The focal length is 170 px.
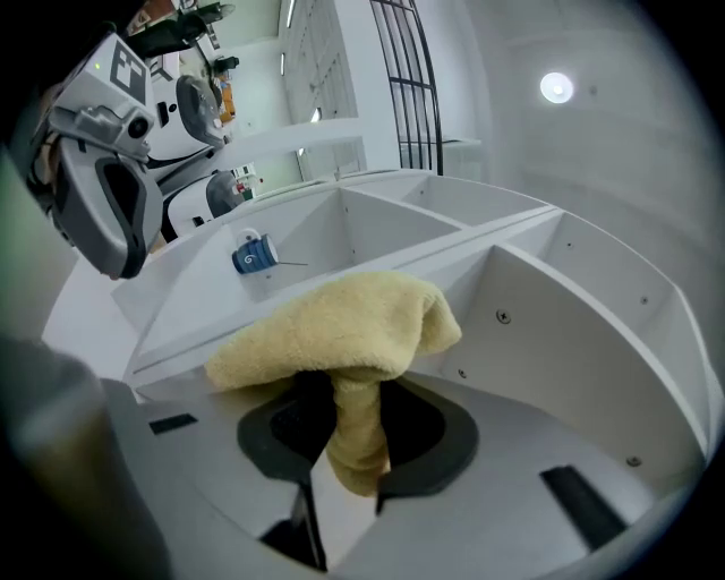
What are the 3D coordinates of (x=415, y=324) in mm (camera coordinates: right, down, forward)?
(22, 16, 69)

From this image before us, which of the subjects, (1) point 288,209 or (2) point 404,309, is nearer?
(2) point 404,309

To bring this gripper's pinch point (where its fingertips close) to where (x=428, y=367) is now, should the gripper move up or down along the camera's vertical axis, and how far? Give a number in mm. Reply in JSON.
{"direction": "down", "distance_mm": 63}

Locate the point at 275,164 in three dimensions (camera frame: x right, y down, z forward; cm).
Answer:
(-261.2, -363.9, 414.3)

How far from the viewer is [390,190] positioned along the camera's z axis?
0.48 m

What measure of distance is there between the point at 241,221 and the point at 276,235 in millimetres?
97

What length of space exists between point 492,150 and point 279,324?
136.37 inches

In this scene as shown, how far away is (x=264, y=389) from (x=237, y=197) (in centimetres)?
142.6

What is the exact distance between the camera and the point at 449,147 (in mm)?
2152

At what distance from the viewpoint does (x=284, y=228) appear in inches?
16.51

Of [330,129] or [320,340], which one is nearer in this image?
[320,340]

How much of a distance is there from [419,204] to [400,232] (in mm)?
399

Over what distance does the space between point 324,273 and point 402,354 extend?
1.637 ft

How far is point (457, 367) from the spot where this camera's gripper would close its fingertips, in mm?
188

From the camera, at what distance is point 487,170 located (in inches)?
83.20

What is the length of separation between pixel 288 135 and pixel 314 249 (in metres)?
1.63

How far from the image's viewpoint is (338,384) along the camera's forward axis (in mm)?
73

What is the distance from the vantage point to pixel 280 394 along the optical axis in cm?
6.1

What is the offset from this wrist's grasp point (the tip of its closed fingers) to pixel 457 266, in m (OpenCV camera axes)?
(0.072, -0.067, 0.002)

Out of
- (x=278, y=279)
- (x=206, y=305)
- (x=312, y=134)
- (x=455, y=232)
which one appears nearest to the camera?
(x=455, y=232)

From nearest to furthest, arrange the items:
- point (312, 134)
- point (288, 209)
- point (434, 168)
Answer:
1. point (288, 209)
2. point (312, 134)
3. point (434, 168)

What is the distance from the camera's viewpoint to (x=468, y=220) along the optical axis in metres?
0.42

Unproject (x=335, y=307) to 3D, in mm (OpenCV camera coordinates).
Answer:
(-11, 8, 66)

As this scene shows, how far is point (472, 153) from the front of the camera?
7.069ft

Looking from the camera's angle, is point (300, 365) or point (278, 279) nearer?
point (300, 365)

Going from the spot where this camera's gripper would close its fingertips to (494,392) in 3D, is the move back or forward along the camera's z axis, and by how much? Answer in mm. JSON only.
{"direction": "forward", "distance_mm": 47}

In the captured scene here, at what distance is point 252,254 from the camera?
0.33 metres
